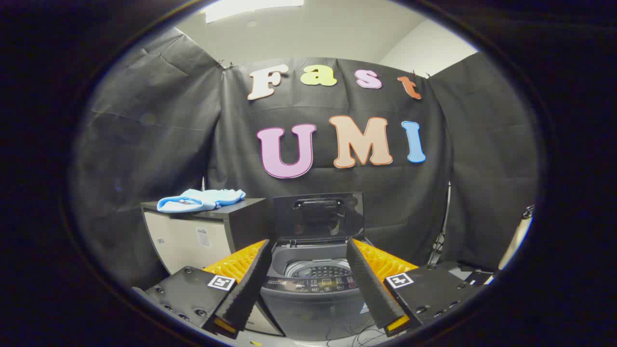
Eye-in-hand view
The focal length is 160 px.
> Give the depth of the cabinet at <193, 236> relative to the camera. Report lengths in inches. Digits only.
10.9
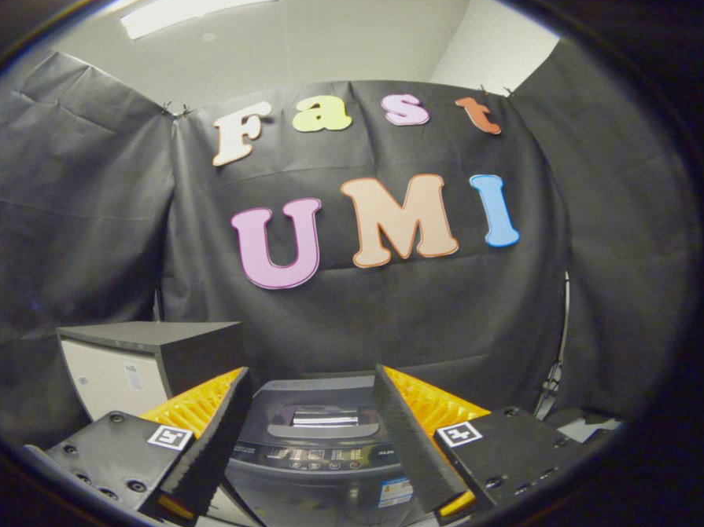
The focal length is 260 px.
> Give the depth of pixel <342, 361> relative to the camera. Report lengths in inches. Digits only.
26.1
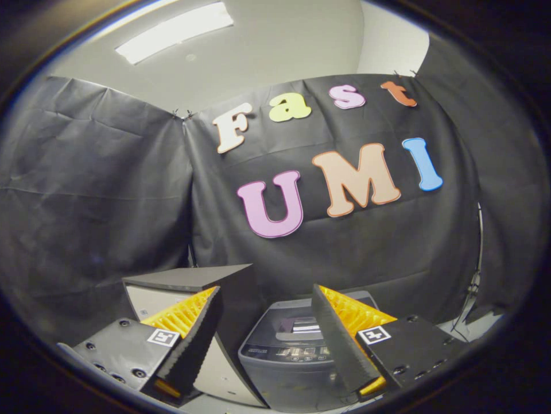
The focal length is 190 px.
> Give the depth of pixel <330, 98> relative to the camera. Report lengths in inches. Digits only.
34.9
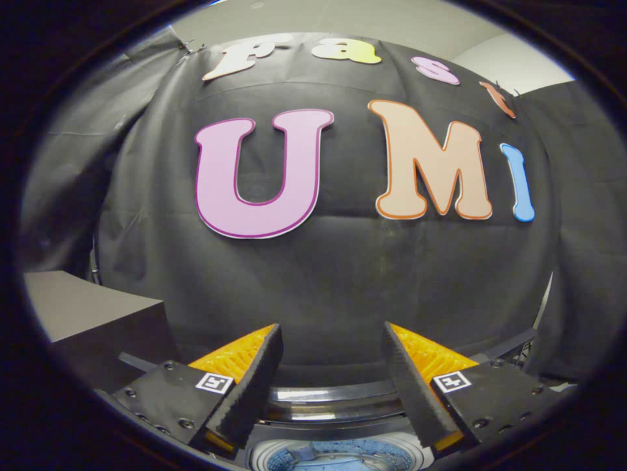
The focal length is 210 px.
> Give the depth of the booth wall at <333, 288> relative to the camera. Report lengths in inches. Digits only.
14.2
